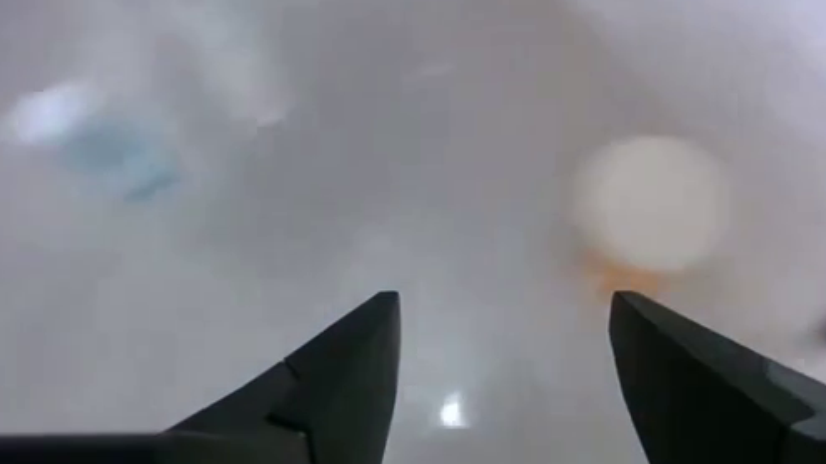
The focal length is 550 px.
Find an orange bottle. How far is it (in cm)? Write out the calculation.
Pixel: (651, 207)
Endpoints: (573, 214), (730, 214)
Apparent span = 730 − 573 = 157 px
Actual span ≈ 6.4 cm
Depth = focal length × actual span / apparent span = 550 × 6.4 / 157 = 22.4 cm
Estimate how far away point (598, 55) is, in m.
0.261
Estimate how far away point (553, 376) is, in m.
0.214
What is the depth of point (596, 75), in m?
0.257
